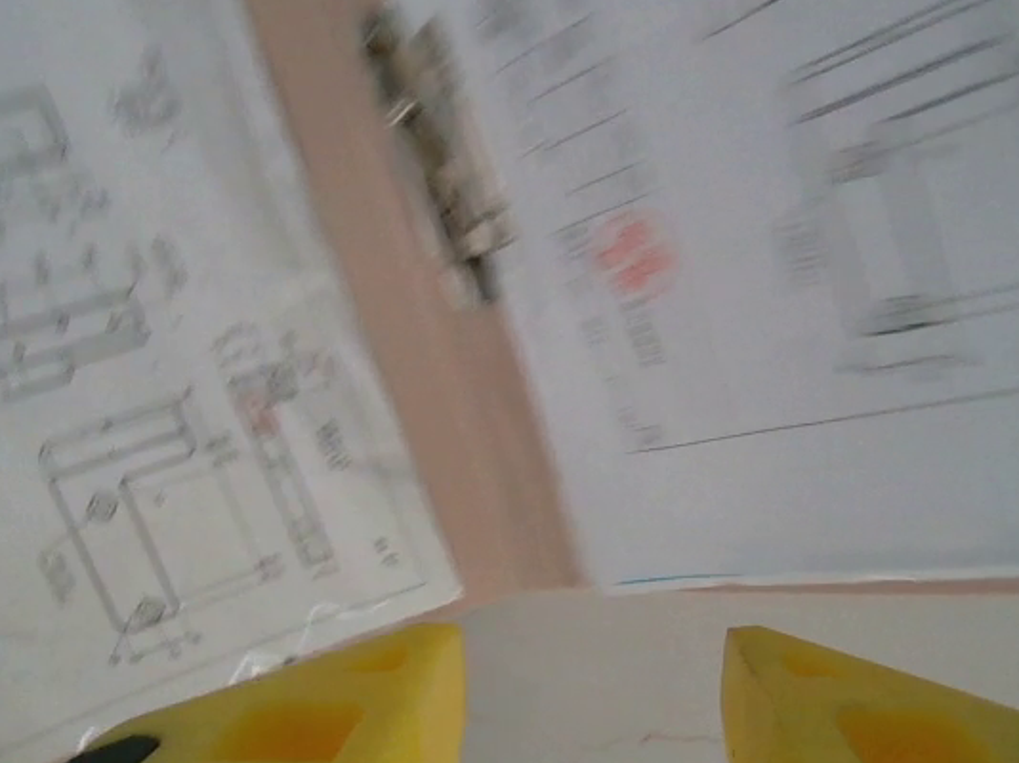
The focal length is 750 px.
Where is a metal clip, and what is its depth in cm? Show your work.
Position in the image: (420, 81)
Edges: (392, 9), (495, 298)
Size in the image = √((495 − 392)² + (298 − 9)²) = 307 px
Real size ≈ 9.4 cm
Depth = focal length × real size ÷ size in the image = 750 × 9.4 ÷ 307 = 23.0 cm
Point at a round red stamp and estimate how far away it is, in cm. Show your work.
Position in the image: (636, 258)
Edges: (613, 215), (655, 294)
Size in the image = √((655 − 613)² + (294 − 215)²) = 89 px
Real size ≈ 2.5 cm
Depth = focal length × real size ÷ size in the image = 750 × 2.5 ÷ 89 = 21.1 cm
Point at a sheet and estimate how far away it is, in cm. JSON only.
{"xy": [852, 266], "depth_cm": 17.5}
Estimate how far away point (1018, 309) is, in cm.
15.9
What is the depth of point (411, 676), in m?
0.07
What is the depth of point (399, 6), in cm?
22.7
